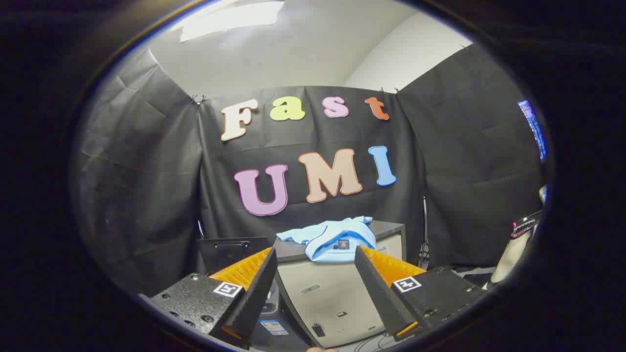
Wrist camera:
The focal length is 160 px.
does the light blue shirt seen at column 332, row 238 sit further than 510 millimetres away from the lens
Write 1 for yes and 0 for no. 0
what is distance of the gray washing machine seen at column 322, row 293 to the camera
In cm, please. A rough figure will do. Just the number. 32
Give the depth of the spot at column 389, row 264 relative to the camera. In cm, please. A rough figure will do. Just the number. 10
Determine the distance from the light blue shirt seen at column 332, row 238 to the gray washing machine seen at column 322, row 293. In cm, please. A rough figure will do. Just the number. 19
